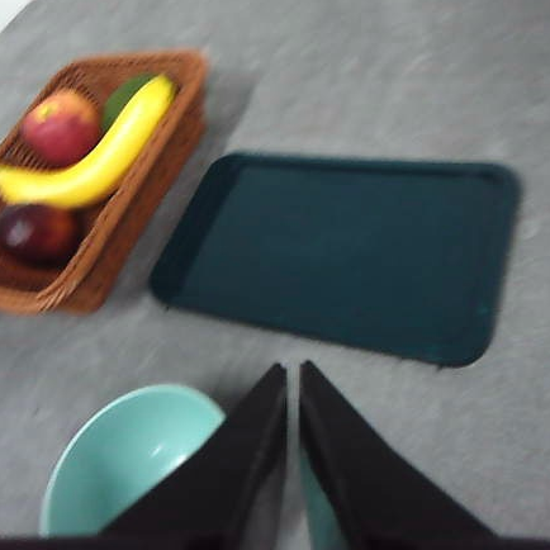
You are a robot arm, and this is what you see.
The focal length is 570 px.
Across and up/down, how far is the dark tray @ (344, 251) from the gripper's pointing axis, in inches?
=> Right: 1.6 in, then down: 3.5 in.
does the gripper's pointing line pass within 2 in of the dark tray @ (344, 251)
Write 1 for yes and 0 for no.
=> 0
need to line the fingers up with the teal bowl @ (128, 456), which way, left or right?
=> Left.
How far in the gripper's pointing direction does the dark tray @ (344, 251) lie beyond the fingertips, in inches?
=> 11.5 in.
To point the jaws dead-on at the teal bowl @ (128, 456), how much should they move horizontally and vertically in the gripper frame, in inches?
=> Left: 4.1 in, then down: 7.4 in.
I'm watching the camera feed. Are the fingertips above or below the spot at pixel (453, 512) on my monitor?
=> Above.
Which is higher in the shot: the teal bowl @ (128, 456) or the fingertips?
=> The fingertips.
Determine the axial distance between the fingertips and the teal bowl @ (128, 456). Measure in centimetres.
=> 18.9 cm.
